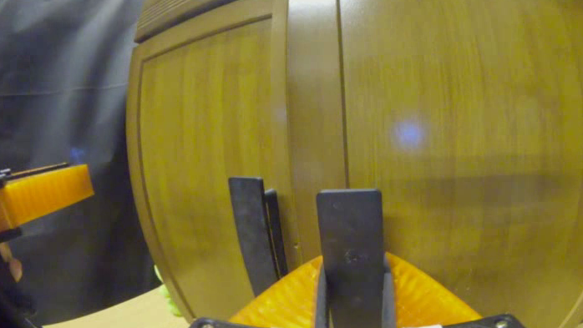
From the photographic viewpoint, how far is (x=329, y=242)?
0.416 feet

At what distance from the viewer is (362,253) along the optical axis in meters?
0.12

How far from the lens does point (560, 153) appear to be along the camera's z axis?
0.11m

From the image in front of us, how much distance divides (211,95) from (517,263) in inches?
12.30

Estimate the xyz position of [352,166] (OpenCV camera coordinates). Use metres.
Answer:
(0.041, 0.002, 0.175)

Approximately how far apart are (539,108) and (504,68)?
4.1cm

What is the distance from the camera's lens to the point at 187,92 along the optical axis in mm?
256

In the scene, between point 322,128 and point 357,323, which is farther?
point 322,128

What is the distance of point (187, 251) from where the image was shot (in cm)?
30.0

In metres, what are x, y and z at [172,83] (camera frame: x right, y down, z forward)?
(-0.137, -0.097, 0.267)

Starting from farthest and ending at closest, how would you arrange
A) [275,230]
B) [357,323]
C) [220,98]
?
[220,98] → [275,230] → [357,323]

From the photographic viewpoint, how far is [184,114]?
261 millimetres

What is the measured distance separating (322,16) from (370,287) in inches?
7.96

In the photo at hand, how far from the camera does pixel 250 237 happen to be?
0.607ft

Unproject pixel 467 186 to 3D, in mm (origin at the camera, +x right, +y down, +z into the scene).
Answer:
(117, 19, 151)

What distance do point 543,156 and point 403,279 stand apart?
135mm

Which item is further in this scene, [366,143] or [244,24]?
[244,24]

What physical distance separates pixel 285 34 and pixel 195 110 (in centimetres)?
12.2

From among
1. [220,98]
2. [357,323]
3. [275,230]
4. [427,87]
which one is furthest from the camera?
[220,98]

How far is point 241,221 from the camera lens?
0.19 meters

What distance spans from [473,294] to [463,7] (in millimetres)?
254

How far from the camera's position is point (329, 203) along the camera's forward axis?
128 millimetres

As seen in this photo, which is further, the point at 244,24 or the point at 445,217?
the point at 244,24
